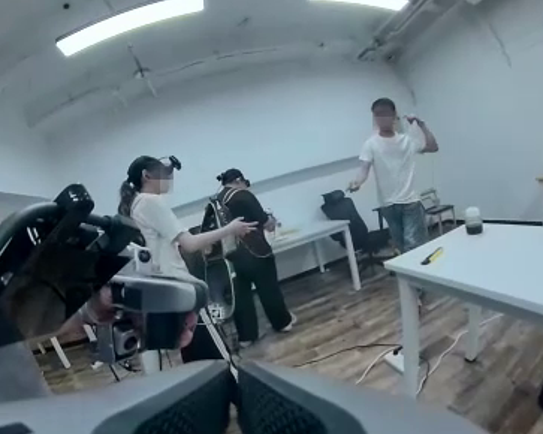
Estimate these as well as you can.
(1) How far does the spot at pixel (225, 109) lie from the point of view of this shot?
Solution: I'd say 278.0 cm.
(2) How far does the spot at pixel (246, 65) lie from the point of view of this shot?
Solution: I'd say 283.0 cm.
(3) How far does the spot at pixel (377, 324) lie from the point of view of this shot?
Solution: I'd say 158.9 cm.
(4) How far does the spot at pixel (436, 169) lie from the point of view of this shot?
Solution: I'd say 350.0 cm.
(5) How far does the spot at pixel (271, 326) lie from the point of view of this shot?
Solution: I'd say 196.3 cm.
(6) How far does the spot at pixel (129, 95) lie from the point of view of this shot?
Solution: I'd say 242.8 cm.
